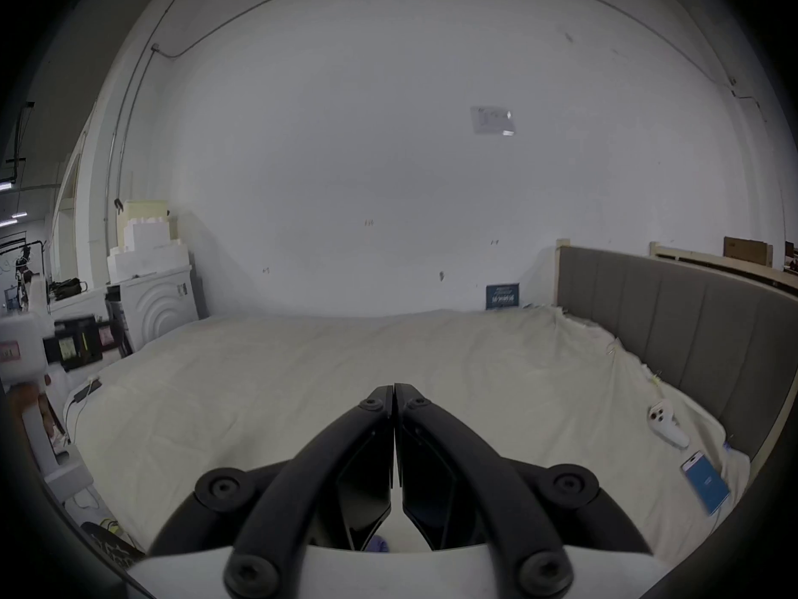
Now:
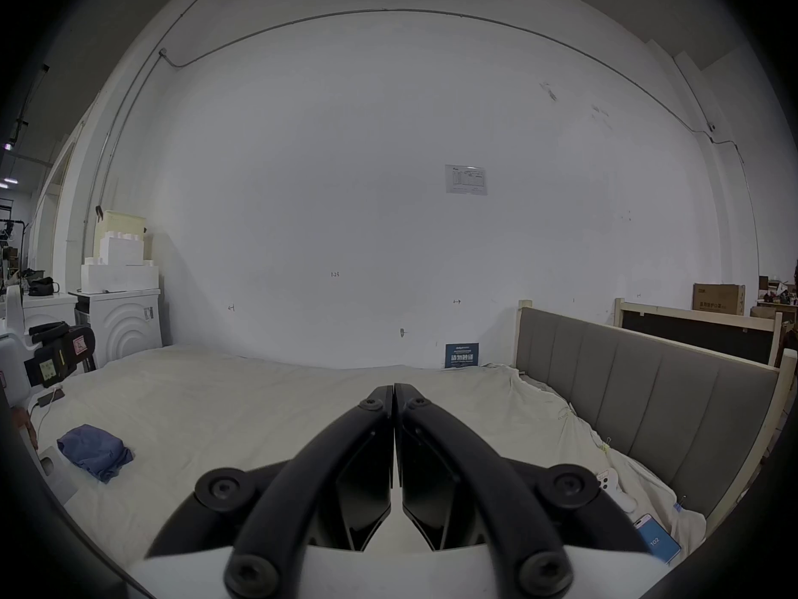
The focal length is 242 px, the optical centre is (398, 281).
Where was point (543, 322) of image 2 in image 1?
[583, 259]
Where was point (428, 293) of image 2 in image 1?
[465, 235]
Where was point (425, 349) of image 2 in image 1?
[465, 291]
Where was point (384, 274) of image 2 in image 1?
[419, 218]
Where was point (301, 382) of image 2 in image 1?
[343, 332]
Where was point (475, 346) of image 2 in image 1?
[515, 287]
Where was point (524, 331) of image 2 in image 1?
[564, 270]
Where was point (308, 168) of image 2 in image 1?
[329, 122]
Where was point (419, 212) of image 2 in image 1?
[449, 153]
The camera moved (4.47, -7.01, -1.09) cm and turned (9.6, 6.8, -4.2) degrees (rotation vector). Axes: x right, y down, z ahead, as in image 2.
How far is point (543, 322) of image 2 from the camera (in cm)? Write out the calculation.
In image 1: (583, 259)
Lens distortion: too large to triangulate
Estimated depth: about 87.4 cm
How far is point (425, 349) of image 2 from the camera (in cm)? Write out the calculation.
In image 1: (465, 291)
Lens distortion: small
Without the rotation = (465, 291) rotated by (-9.6, -6.8, 4.2) degrees = (434, 335)
Disparity in y = 335 - 349 = -14 px
Pixels from centre = 335 - 281 = 54 px
Depth = (focal length * move down - pixels from centre * move ahead) / disparity = (242 * (-7.01) - 54 * (-1.09)) / (-14) = (-1696.42 - (-58.86)) / (-14) = -1637.56 / (-14) = 117.0 cm
